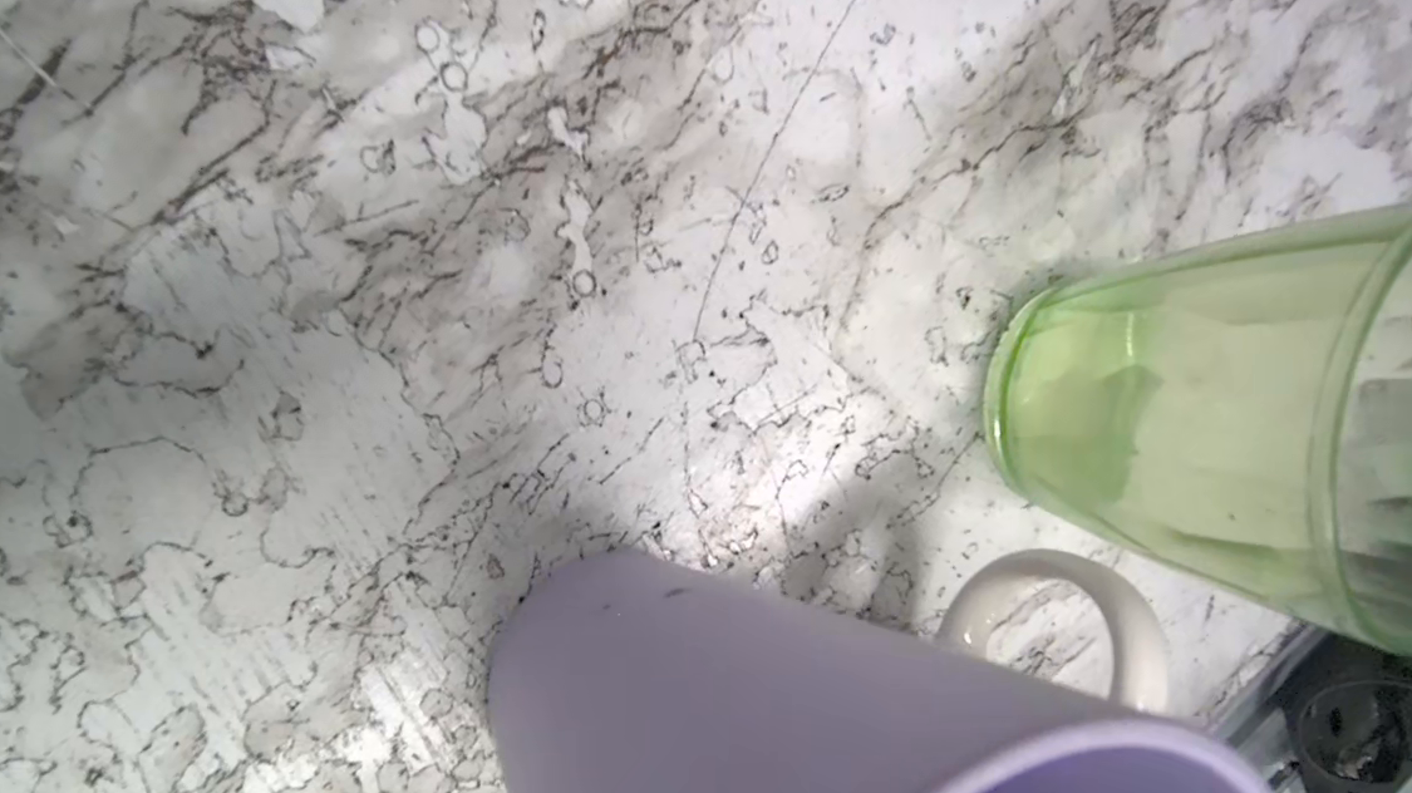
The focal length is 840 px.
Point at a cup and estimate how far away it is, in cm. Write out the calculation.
Location: (1302, 404)
Edge pixels: (1261, 234), (1336, 630)
Apparent size = √((1336 − 1261)² + (630 − 234)²) = 403 px
Real size ≈ 7.5 cm
Distance from the camera = focal length × real size ÷ apparent size = 840 × 7.5 ÷ 403 = 15.6 cm
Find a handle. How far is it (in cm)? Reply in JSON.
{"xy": [992, 592], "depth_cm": 20.8}
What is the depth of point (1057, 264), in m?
0.231
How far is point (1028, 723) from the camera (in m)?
0.081
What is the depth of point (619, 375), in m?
0.191
